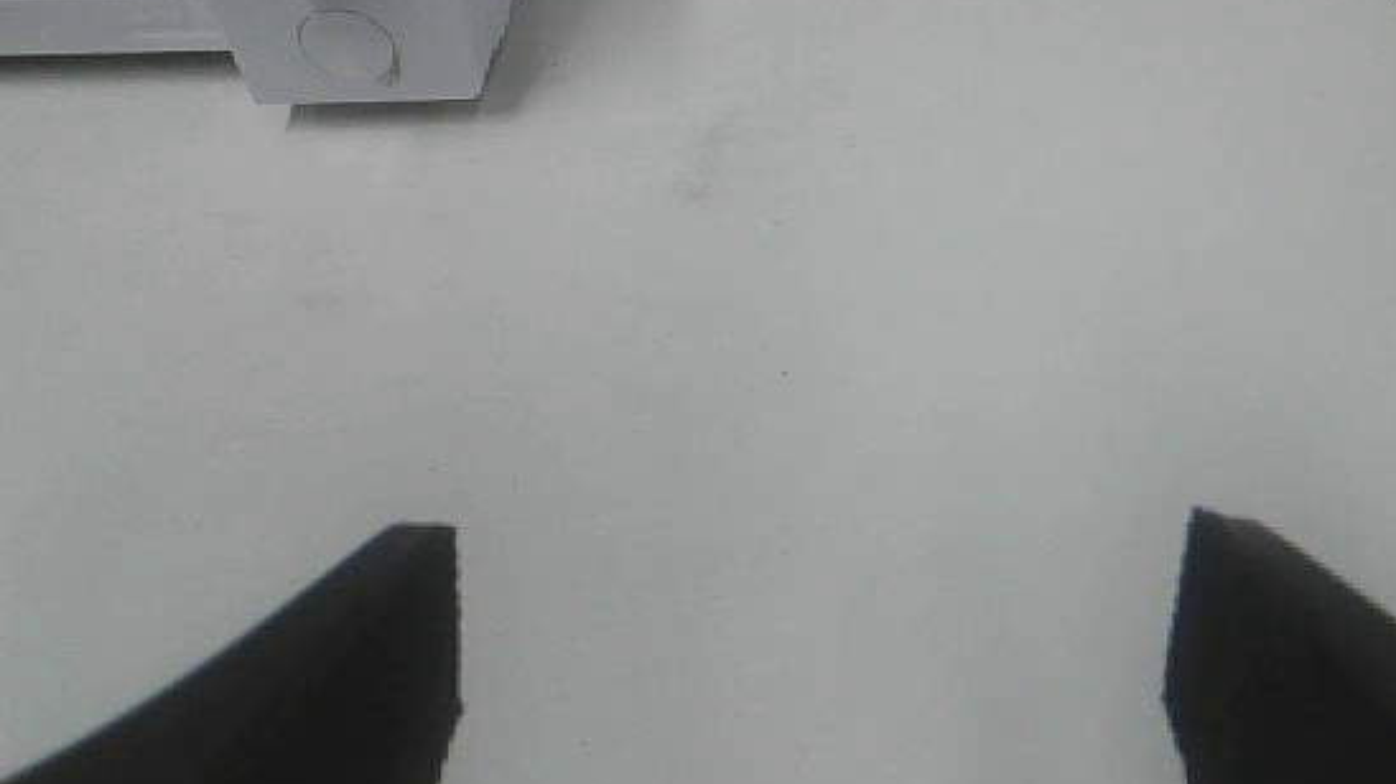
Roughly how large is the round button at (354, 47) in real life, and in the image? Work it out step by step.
True size ≈ 3.7 cm
Endpoints: (301, 47), (396, 47)
Size in pixels = 396 - 301 = 95 px
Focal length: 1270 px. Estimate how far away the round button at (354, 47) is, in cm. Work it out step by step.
Distance = focal length · true size / size in pixels = 1270 · 3.7 / 95 = 49.5 cm
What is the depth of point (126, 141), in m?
0.532
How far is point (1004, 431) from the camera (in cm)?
42.3
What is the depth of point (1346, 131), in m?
0.520
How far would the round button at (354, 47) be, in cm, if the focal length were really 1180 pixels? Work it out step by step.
Distance = focal length · true size / size in pixels = 1180 · 3.7 / 95 = 46.0 cm
